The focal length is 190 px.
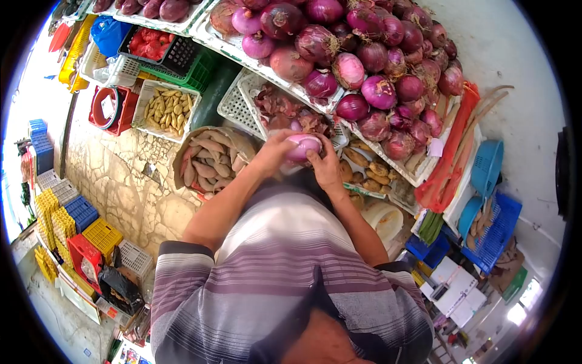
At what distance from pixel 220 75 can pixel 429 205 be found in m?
1.31

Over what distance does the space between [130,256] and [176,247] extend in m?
1.77

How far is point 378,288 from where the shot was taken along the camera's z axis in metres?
0.20

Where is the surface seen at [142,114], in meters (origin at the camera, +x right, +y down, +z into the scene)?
(-1.054, -0.441, 1.002)

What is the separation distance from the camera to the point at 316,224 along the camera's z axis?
316 mm

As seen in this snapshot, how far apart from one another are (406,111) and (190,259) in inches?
24.00

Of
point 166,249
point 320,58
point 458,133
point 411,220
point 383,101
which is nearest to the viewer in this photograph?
point 166,249

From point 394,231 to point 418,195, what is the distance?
2.771 ft

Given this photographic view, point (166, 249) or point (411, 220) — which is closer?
point (166, 249)

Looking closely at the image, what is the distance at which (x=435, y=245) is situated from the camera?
1504mm

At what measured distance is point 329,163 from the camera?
0.44 metres

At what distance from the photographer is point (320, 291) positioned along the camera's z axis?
7.09 inches

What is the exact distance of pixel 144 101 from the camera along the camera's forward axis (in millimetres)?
940

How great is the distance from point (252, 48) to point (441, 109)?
71.6 centimetres

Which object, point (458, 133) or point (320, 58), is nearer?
point (320, 58)

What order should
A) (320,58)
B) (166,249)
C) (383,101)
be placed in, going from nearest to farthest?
(166,249) → (383,101) → (320,58)

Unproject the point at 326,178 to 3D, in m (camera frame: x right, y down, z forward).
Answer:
(0.097, 0.007, 0.443)

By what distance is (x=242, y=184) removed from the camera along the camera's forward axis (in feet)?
1.38

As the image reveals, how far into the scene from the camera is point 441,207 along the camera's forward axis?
669 mm

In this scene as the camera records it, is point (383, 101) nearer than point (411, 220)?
Yes

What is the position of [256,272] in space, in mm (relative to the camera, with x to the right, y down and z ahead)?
(-38, 122, 210)

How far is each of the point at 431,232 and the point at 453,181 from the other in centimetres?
93.8

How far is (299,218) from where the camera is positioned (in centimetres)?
32.4
